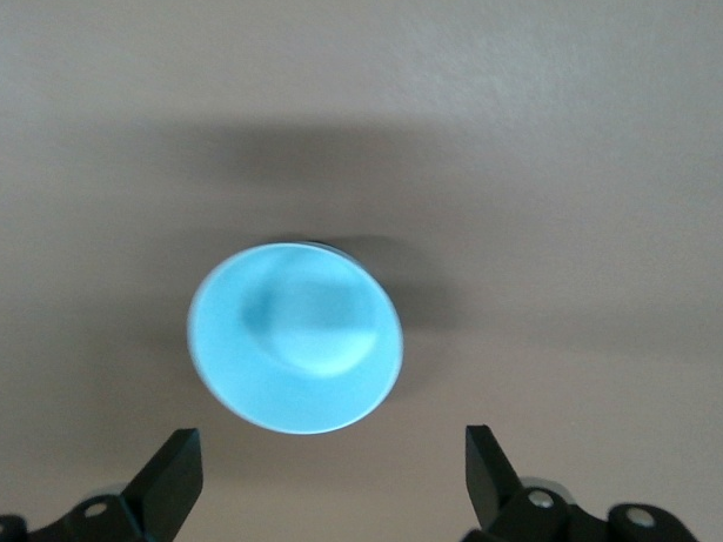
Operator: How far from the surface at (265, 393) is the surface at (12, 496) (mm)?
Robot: 263
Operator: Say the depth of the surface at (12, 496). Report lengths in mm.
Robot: 374
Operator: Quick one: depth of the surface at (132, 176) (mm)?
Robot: 285
